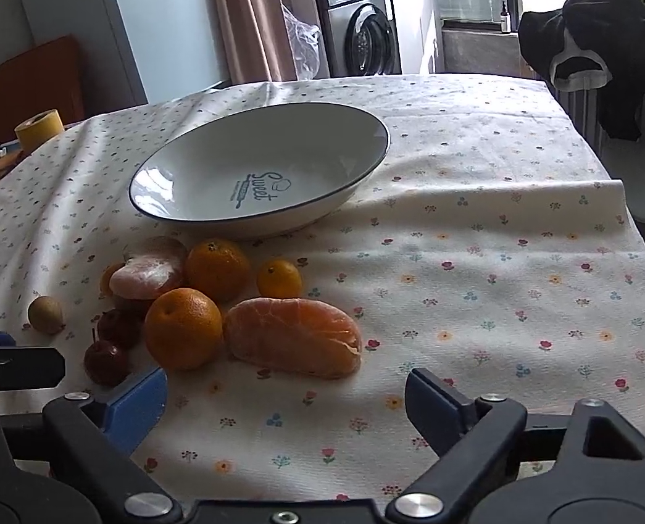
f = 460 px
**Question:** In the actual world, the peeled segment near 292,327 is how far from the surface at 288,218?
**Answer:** approx. 8.2 centimetres

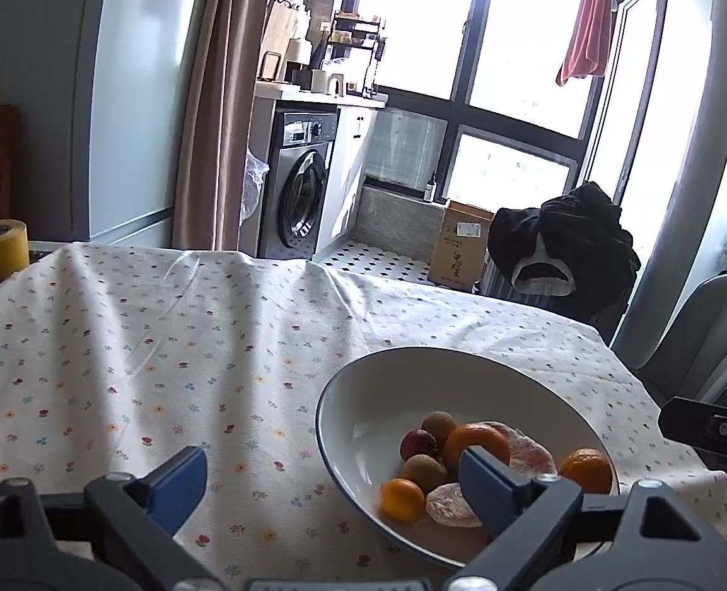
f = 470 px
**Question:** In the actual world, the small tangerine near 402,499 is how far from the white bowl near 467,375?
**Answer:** approx. 14.5 centimetres

